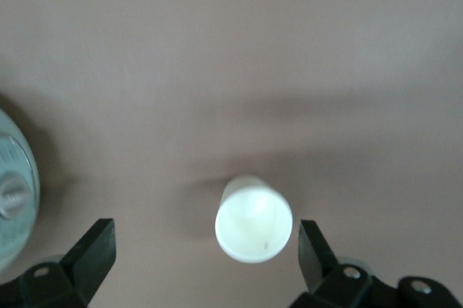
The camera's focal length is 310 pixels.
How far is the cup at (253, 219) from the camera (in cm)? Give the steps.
Real span ≈ 7.6 cm
Endpoints: (218, 210), (290, 230)
Span in pixels = √((290 − 218)² + (230 − 210)²) = 75 px
Distance = focal length × real span / span in pixels = 310 × 7.6 / 75 = 31.4 cm
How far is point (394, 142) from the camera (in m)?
0.396
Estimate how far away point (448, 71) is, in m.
0.391
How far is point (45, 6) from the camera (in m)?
0.358
